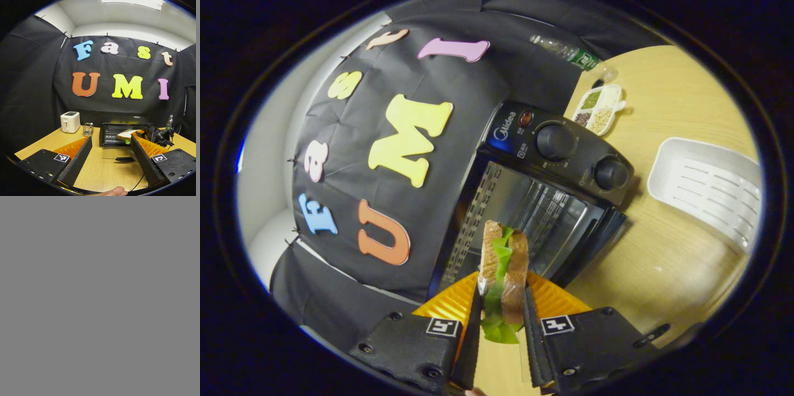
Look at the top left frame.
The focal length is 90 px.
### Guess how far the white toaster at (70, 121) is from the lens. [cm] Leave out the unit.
58.6

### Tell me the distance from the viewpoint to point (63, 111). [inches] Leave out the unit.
35.4

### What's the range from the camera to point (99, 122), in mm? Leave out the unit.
818

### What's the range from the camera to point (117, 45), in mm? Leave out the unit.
865

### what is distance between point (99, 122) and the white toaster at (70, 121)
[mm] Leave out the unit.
324

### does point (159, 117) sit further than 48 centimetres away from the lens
Yes.

